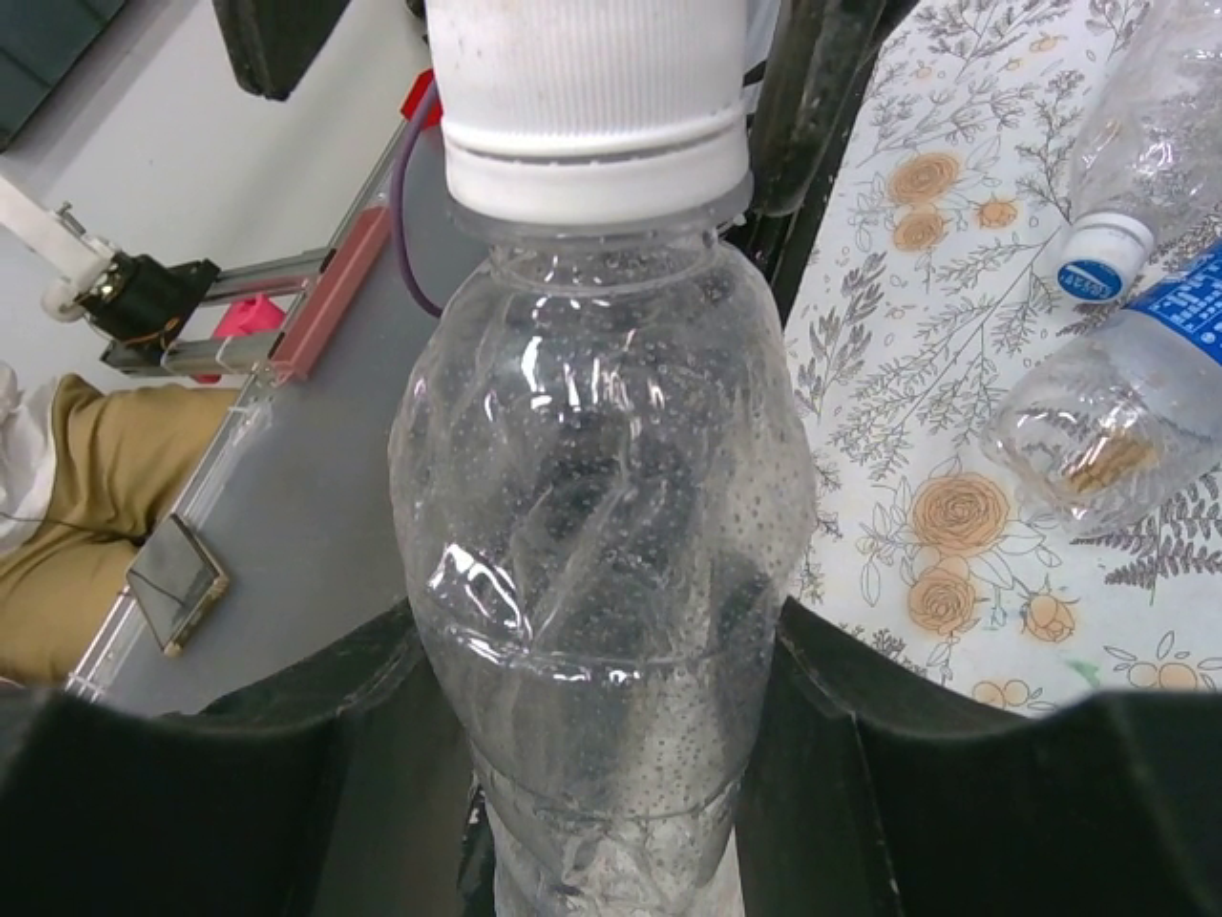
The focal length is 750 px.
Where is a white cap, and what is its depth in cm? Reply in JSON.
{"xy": [592, 109], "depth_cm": 6.1}
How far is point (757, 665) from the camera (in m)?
0.09
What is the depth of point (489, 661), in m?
0.08
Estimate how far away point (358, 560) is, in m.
0.54
